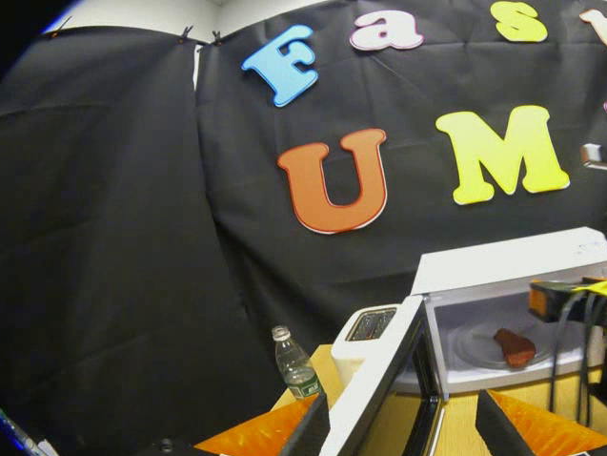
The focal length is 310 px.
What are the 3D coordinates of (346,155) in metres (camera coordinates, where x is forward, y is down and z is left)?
(0.800, -0.224, -0.105)

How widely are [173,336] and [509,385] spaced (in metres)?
0.76

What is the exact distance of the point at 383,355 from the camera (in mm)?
267

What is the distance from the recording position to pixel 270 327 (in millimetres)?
870

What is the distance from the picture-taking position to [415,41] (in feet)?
2.37

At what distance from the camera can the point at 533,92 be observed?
2.015 ft

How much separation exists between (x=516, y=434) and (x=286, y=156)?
2.773 ft

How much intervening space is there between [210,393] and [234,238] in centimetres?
48.8

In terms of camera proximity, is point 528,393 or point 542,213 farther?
point 542,213

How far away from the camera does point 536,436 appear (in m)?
0.06

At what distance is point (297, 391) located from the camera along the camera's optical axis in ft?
1.47

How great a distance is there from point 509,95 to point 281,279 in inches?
34.56

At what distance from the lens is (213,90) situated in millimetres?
903

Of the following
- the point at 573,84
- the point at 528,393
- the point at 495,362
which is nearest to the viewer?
the point at 528,393

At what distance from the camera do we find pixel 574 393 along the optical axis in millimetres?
261

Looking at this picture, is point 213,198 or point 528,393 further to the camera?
point 213,198

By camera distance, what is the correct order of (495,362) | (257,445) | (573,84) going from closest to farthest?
(257,445), (495,362), (573,84)

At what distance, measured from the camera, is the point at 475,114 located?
0.69m

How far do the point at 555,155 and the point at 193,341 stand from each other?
113.0cm

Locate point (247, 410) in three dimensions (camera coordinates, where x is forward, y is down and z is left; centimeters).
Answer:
(74.9, 58.3, 21.7)

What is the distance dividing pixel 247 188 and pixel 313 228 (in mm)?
235

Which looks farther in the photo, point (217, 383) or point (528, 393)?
point (217, 383)

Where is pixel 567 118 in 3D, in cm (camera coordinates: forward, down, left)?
(57.6, -40.1, -69.8)
